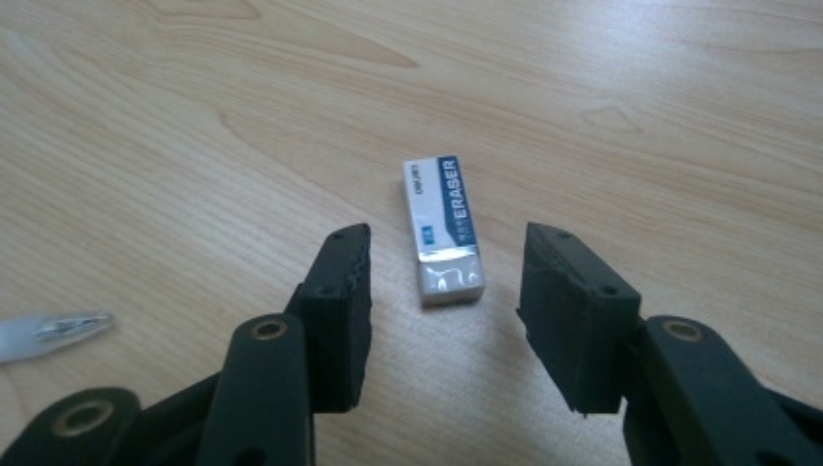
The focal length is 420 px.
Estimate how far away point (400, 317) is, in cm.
12.2
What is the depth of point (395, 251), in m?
0.130
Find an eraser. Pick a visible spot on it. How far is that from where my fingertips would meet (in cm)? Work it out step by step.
Where the fingertips would meet: pixel (444, 257), depth: about 11.2 cm
Eraser: pixel (443, 232), depth: about 12.0 cm
Ahead = object depth - fingertip depth = 12.0 - 11.2 = 0.8 cm
Right of the fingertips: about 0.0 cm
Down from the fingertips: about -0.7 cm
Total distance = sqrt(ahead^2 + right^2 + down^2) = sqrt(0.8^2 + 0.0^2 + (-0.7)^2) = 1.1 cm
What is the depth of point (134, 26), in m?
0.174
